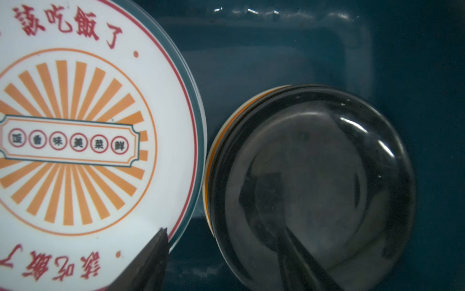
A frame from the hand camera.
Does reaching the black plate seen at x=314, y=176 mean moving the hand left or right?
I'd say right.
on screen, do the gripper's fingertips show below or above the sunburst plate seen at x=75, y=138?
The gripper's fingertips appear below the sunburst plate seen at x=75, y=138 in the shot.
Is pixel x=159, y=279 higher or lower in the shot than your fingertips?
Pixel x=159, y=279 is lower in the shot.
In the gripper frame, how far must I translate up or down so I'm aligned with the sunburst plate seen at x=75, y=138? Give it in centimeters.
Roughly 4.2 cm up.
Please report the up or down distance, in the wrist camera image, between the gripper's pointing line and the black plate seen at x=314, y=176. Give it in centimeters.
About 1.4 cm up.
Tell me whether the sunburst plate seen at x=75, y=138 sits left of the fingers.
Yes
